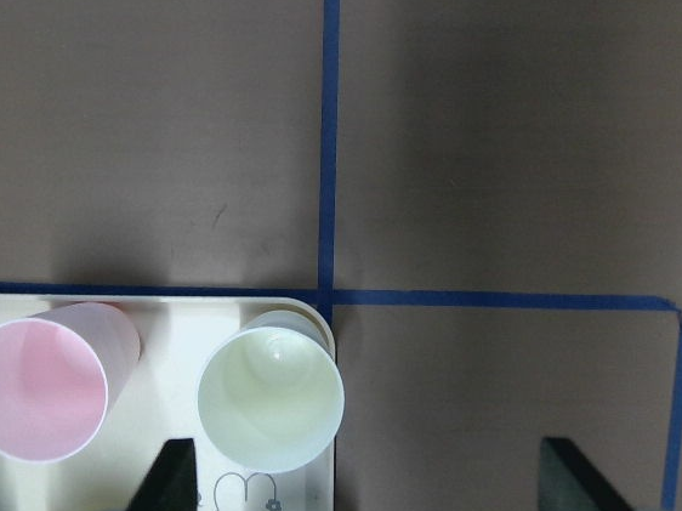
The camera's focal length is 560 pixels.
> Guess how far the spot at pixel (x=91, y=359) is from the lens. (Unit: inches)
13.1
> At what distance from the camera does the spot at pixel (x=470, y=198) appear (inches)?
13.5
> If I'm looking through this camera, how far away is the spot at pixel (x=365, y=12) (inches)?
12.8
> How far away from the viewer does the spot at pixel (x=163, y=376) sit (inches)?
13.9
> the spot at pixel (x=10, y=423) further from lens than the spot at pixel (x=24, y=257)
Nope
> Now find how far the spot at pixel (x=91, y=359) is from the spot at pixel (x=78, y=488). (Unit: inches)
3.7
